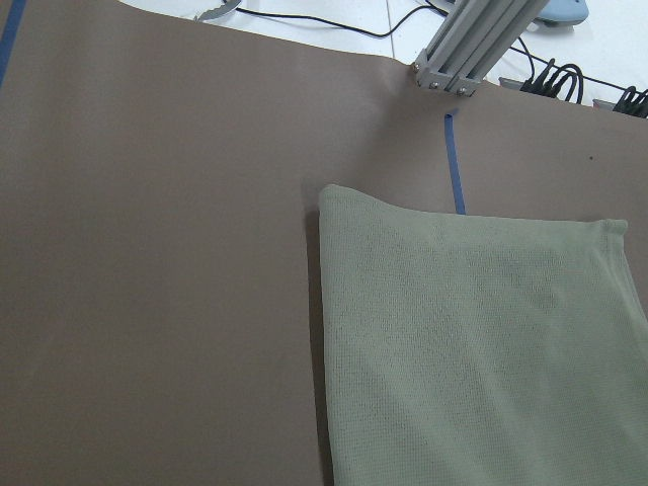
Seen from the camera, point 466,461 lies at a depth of 348 millimetres.
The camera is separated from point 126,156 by 367 millimetres.
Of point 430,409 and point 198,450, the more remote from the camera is point 430,409.
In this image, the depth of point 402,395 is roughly 354 millimetres.
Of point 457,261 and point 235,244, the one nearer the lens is point 235,244.
